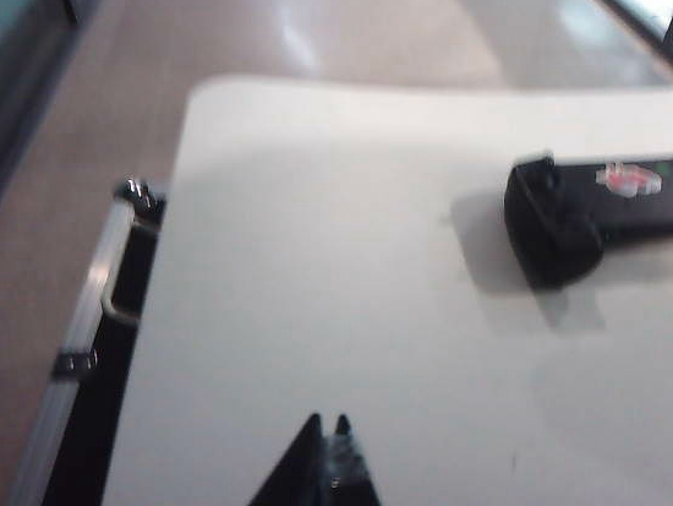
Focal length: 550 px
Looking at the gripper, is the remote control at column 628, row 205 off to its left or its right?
Right.
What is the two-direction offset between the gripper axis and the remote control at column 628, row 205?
Right by 19.6 centimetres; down by 12.1 centimetres.
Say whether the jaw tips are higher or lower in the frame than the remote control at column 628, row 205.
Lower.
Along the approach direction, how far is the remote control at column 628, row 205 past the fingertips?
31.3 centimetres.
